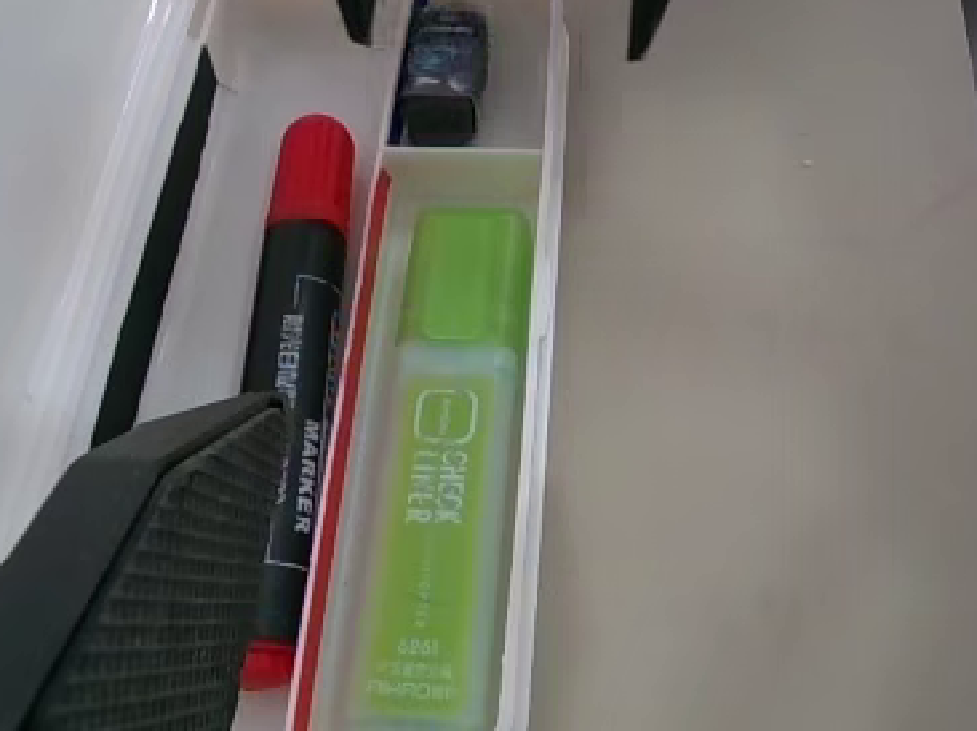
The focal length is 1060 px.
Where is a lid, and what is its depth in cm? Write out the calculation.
Location: (468, 268)
Opposite edges: (408, 270), (530, 281)
Size in the image = sqrt((530 - 408)^2 + (281 - 270)^2) = 122 px
Physical size ≈ 2.5 cm
Depth = focal length * physical size / size in the image = 1060 * 2.5 / 122 = 21.7 cm
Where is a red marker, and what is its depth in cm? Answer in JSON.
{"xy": [297, 305], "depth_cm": 20.8}
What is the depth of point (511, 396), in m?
0.206
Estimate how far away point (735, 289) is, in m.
0.221
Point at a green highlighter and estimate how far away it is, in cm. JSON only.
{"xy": [428, 652], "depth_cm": 18.4}
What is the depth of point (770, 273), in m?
0.222
